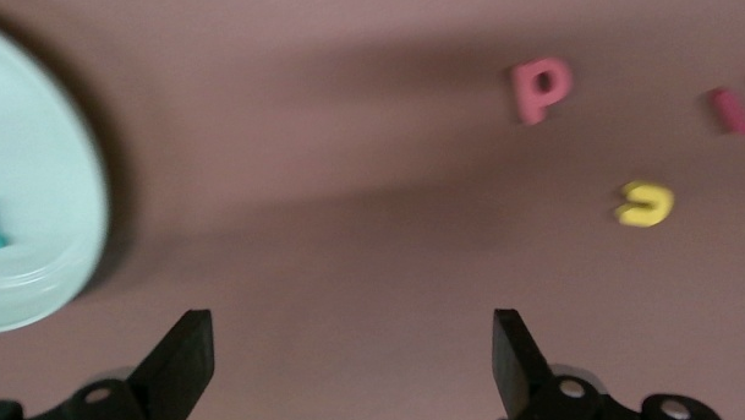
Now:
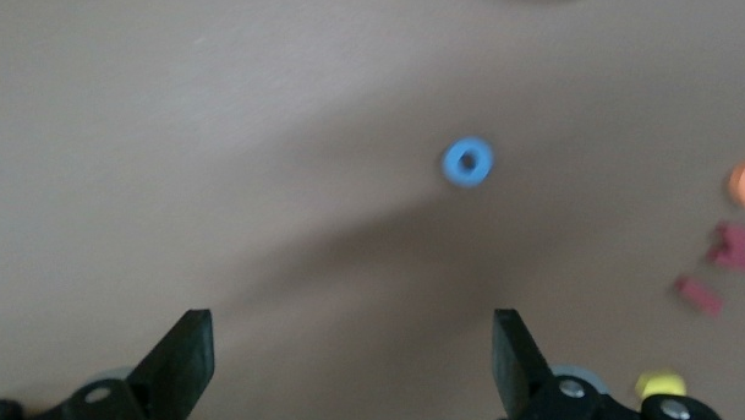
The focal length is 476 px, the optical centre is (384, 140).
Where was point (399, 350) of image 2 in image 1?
[399, 64]
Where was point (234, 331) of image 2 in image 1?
out of view
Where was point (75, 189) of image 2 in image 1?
out of view
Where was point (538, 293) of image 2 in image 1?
[569, 48]
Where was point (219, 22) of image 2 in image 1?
out of view
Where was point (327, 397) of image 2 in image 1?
[309, 92]
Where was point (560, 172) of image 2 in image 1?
out of view
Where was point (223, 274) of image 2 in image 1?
out of view
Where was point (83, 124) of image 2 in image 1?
out of view
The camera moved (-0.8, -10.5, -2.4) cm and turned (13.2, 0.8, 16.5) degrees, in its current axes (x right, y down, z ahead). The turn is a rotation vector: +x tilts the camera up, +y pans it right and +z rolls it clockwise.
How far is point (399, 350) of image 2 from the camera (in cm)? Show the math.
In image 1: (399, 64)
Lens distortion: small
Corrected for the turn = (399, 64) rotated by (-13.2, -0.8, -16.5) degrees = (386, 173)
Parallax in y = 173 - 350 = -177 px
Pixels from centre = 173 - 140 = 33 px
Depth = (focal length * move down - pixels from centre * move ahead) / parallax = (476 * (-10.5) - 33 * (-2.4)) / (-177) = (-4998 - (-79.2)) / (-177) = -4918.8 / (-177) = 27.8 cm
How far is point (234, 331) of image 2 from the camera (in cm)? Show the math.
In image 1: out of view, so can't triangulate
Depth by eye ~ 26.9 cm
